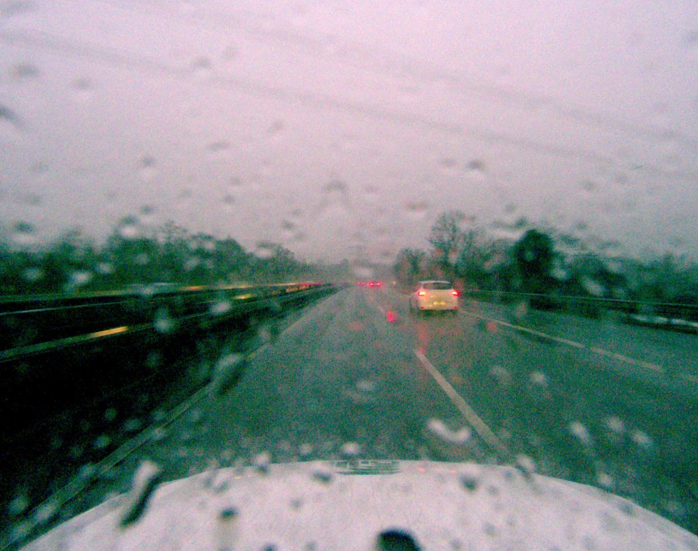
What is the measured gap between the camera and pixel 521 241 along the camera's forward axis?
3608cm

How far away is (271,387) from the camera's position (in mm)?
7091

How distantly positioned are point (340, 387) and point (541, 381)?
2922 mm

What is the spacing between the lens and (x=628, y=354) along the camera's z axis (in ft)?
30.9

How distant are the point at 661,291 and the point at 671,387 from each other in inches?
1317

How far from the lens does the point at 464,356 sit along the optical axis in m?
9.51

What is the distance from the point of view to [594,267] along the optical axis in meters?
19.6

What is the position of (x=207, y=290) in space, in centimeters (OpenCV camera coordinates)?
(-436, 45, 1520)

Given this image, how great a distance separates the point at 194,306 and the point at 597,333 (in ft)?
50.9

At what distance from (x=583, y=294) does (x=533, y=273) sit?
16515mm

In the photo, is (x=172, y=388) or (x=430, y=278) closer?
(x=172, y=388)

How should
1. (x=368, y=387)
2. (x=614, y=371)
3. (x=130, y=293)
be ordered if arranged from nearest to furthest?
(x=368, y=387) → (x=614, y=371) → (x=130, y=293)

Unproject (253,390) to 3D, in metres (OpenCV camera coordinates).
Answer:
(-1.29, 1.54, 6.65)

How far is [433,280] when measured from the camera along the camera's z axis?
780 inches

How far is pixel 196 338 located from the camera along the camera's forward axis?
429 inches

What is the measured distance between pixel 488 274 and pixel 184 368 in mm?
43906

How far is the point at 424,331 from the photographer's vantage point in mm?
19259

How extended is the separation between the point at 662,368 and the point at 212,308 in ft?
39.0

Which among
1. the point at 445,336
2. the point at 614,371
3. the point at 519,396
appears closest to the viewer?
the point at 519,396

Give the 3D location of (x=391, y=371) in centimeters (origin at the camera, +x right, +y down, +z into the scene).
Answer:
(70, 157, 814)

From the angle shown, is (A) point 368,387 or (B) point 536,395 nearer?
(B) point 536,395

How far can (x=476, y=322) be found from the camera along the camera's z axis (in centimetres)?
1909
